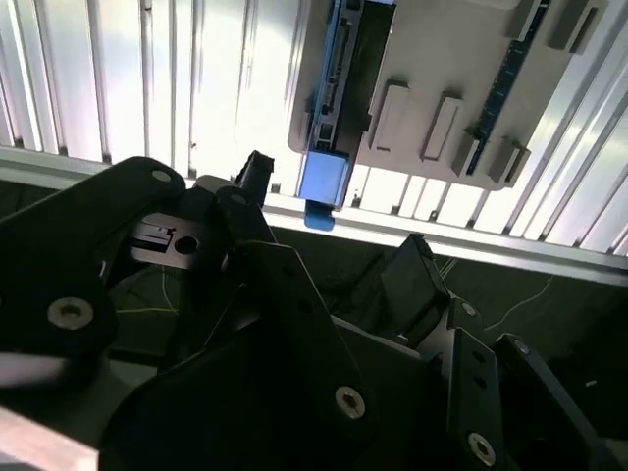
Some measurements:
larger camera distance the surface at [364, 183] or the surface at [552, 306]: the surface at [552, 306]
estimated 3D distance, the surface at [364, 183] to the surface at [552, 306]: 1563 mm
more remote of the surface at [177, 59] and the surface at [620, 203]: the surface at [620, 203]
the surface at [436, 121] depth from viewpoint: 323 mm
camera-to-surface at [167, 278] distance: 1491 mm
camera-to-surface at [326, 354] distance: 72 mm
the surface at [177, 59]–the surface at [326, 354] distance: 315 mm
